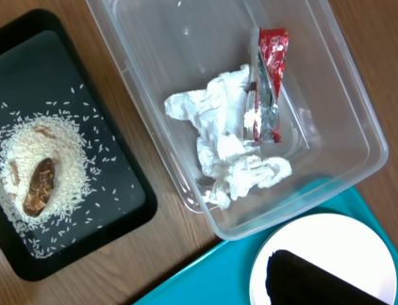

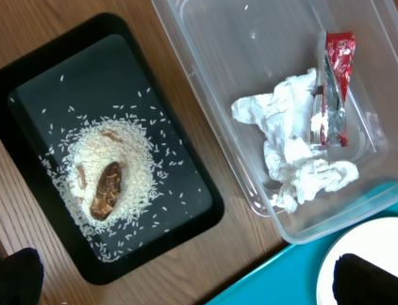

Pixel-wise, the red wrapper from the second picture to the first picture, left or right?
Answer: left
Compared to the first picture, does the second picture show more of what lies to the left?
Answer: yes
